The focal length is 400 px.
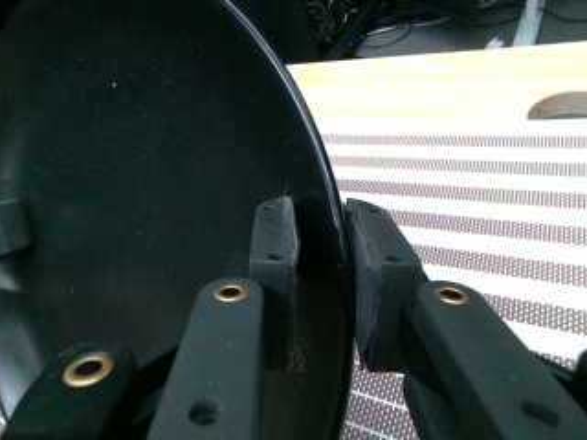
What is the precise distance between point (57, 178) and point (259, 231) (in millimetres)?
146

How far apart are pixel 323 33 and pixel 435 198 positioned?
1414mm

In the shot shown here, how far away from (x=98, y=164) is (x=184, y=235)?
5.6 centimetres

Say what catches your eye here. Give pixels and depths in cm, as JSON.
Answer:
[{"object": "plate", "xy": [136, 138], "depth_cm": 16.5}]

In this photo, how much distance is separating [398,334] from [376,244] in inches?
0.72

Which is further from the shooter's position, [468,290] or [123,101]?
[123,101]

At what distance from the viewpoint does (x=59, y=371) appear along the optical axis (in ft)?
0.184

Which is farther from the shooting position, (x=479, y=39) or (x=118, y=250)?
(x=479, y=39)

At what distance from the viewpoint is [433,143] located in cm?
25.6

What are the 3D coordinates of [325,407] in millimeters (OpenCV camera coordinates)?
(8, 44, 94)

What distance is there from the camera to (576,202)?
0.198m

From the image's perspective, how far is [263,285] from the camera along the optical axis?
0.076 metres

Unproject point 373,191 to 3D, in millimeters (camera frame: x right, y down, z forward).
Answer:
(48, -17, 244)

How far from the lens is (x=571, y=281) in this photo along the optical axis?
173 millimetres

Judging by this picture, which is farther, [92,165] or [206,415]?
[92,165]

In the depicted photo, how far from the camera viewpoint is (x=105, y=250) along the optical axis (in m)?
0.180

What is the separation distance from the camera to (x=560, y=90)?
0.255 metres

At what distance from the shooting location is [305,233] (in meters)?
0.104
